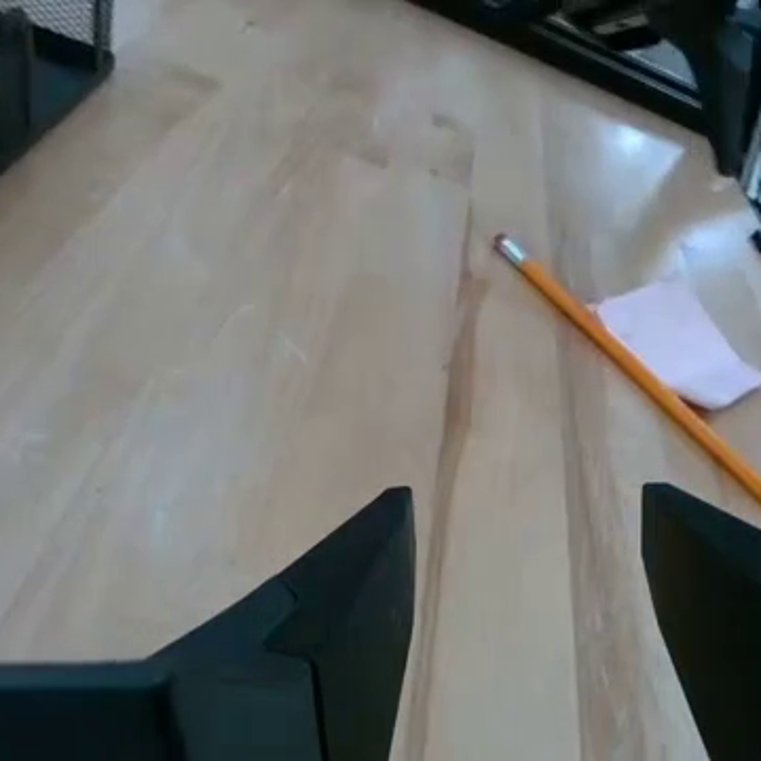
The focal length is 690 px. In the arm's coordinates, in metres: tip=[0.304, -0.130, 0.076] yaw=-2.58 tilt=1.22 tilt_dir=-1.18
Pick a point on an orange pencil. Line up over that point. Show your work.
Orange pencil: at (504, 244)
Where the gripper would land: (356, 708)
Gap right in the image ≈ 0.045 m
Gap up in the image ≈ 0.225 m
Image right, in the arm's axes = (cos(yaw), sin(yaw)) = (cos(-2.58), sin(-2.58)) = (-0.846, -0.533)
Image up, in the arm's axes = (-sin(yaw), cos(yaw)) = (0.533, -0.846)
Move = gap right × image right + gap up × image up = 0.045 × (-0.846, -0.533) + 0.225 × (0.533, -0.846) = (0.082, -0.214) m
New position = tip + move = (0.304, -0.130) + (0.082, -0.214) = (0.386, -0.344) m
Length of the move = √(0.082² + (-0.214)²) = 0.229 m
Lined up already (within 0.02 m)? 0.229 ≥ 0.02, so no
